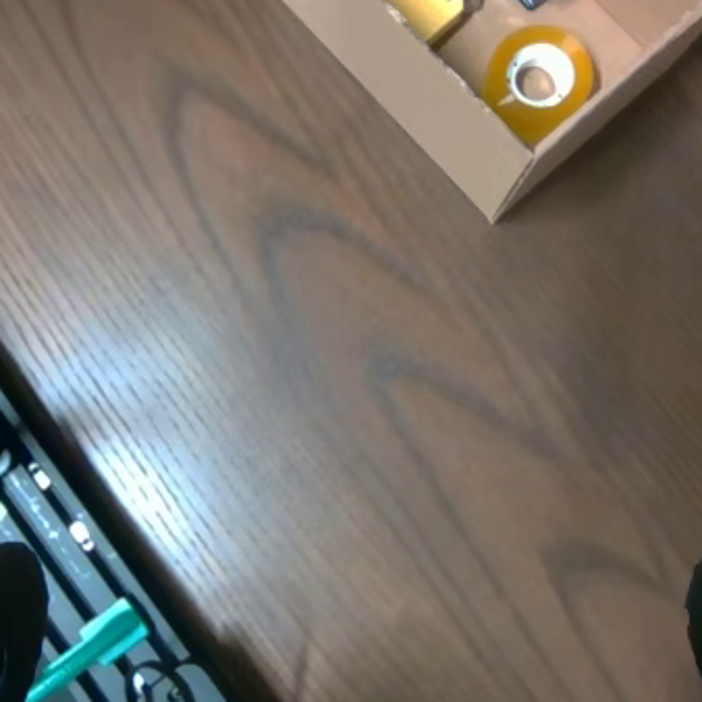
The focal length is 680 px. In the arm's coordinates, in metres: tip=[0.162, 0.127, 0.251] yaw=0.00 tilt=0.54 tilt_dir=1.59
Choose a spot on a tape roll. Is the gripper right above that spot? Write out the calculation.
Tape roll: pixel (541, 69)
Spot straight below the gripper: (364, 469)
Offset right in the image ≈ 0.093 m
Offset up in the image ≈ 0.213 m
Image right, in the arm's axes = (cos(yaw), sin(yaw)) = (cos(0.00), sin(0.00)) = (1.000, 0.000)
Image up, in the arm's axes = (-sin(yaw), cos(yaw)) = (0.000, 1.000)
Move = offset right × image right + offset up × image up = 0.093 × (1.000, 0.000) + 0.213 × (0.000, 1.000) = (0.093, 0.213) m
Goal = tip + move = (0.162, 0.127) + (0.093, 0.213) = (0.255, 0.340) m
Length of the move = √(0.093² + 0.213²) = 0.232 m
Lined up (within 0.02 m)? 0.232 ≥ 0.02, so no
